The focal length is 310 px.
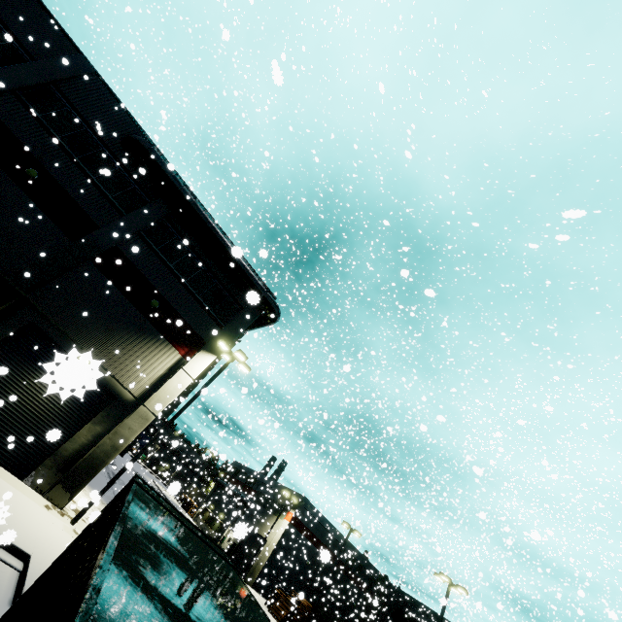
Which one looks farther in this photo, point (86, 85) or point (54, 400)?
point (86, 85)

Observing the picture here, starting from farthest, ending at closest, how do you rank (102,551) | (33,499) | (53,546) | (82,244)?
(82,244) → (33,499) → (53,546) → (102,551)

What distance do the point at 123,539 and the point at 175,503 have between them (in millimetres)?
62881

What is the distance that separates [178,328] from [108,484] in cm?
781

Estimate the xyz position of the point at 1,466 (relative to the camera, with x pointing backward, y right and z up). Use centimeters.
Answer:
(-1274, -1268, -635)

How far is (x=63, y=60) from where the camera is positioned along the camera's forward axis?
30.7ft

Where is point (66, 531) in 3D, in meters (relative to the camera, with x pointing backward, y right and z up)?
(-11.89, -9.35, -8.42)

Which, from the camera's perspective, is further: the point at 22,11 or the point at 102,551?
the point at 22,11

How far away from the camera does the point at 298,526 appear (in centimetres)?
4053

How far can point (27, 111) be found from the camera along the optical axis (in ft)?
49.1

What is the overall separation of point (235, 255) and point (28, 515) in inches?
574

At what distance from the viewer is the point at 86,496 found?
58.4 ft

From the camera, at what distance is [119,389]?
15.3 meters

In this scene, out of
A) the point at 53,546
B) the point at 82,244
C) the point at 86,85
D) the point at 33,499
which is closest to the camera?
the point at 53,546

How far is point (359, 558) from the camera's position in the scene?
45062 mm

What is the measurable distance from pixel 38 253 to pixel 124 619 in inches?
714

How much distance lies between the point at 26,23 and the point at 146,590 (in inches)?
983

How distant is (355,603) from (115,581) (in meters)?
58.6

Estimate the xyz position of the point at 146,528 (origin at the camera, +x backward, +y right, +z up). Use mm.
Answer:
(-2598, -1376, -1814)

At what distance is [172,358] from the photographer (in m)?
17.0

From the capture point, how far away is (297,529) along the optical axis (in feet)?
132

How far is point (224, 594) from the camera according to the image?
2.67m

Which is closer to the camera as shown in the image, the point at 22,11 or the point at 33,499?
the point at 33,499
